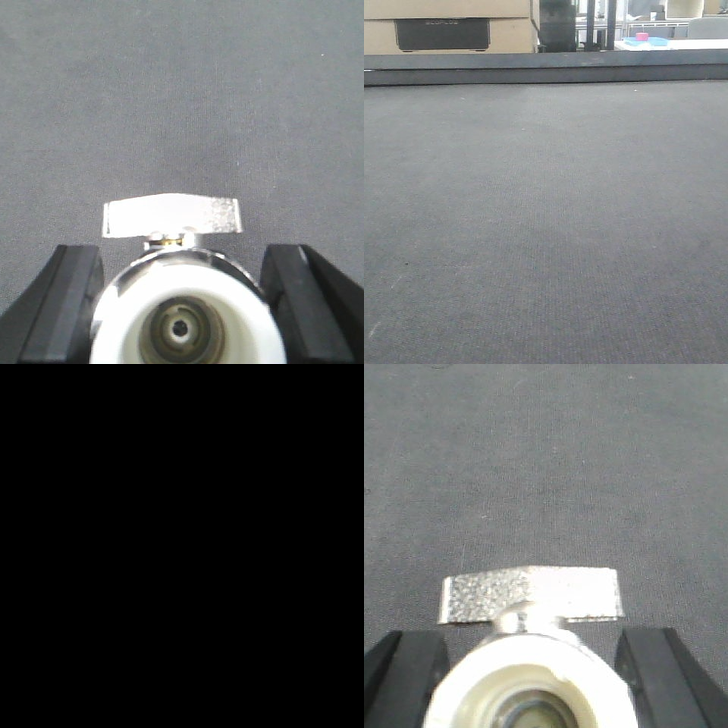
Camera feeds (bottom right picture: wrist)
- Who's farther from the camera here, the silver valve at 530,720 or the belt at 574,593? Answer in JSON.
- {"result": "belt"}
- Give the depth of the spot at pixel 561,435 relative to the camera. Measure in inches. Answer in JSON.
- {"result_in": 22.1}
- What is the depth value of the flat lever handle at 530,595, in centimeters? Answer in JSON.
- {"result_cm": 13.4}
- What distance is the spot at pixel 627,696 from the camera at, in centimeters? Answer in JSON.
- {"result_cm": 9.9}
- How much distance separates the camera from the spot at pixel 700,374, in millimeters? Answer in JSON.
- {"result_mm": 642}
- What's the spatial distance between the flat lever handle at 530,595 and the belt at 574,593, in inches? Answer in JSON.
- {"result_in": 0.7}
